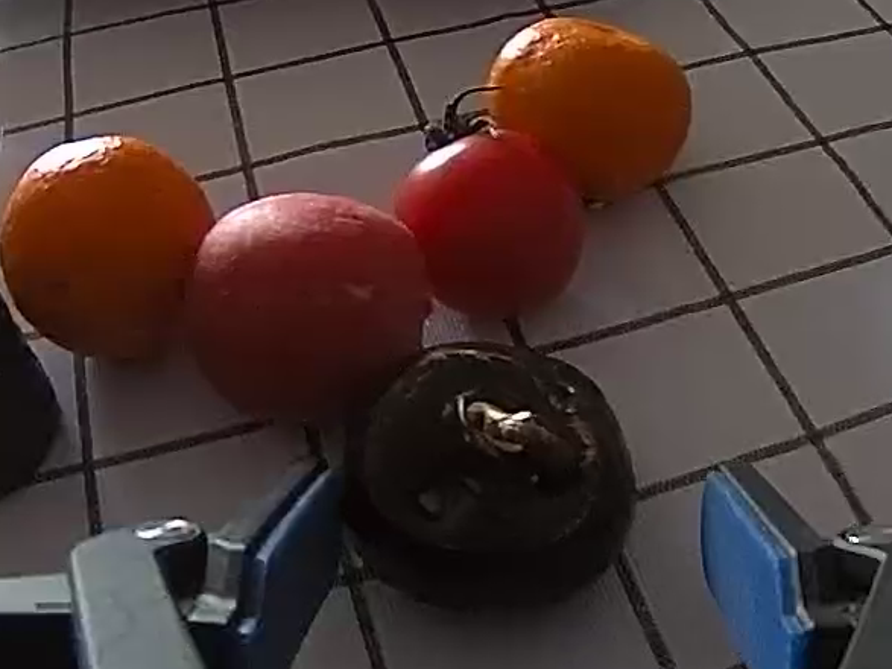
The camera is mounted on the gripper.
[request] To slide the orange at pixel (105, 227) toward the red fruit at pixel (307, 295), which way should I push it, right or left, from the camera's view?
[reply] right
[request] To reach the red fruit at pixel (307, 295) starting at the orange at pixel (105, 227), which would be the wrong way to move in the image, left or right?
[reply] left
